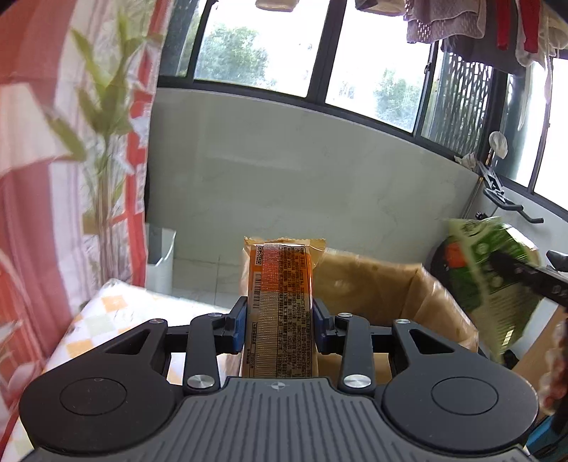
* **depth of the checkered table at <106, 313> (centimeters):** 44.4
* **depth of the surface at <175, 37> (centimeters):** 110.5
* **camera-to-surface at <231, 328> distance (centimeters):** 10.2
* **the surface at <120, 200> or the surface at <438, 201> farther away:** surface at <438, 201>
* **the surface at <302, 247> camera distance (centimeters):** 13.8
